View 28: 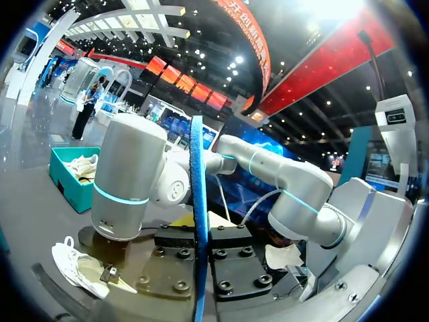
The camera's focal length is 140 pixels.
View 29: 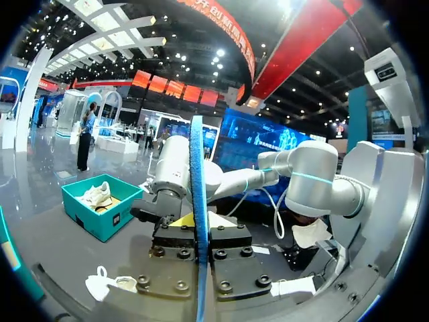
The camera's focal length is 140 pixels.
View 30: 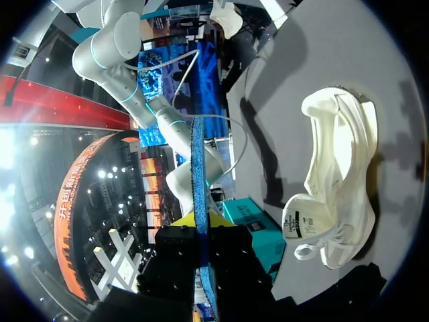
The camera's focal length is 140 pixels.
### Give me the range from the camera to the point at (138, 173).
Around 6.25m.

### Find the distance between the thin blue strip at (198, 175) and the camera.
Around 0.08m.

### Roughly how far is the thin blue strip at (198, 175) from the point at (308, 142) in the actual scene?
Around 0.29m.

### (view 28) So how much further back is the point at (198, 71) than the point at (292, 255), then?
Around 4.62m.

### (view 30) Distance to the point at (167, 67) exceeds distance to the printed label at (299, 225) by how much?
Around 1.88m.

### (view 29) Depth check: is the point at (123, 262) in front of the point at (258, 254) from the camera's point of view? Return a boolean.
True

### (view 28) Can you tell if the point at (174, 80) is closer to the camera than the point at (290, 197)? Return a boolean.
False

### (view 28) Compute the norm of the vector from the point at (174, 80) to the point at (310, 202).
Around 7.29m.

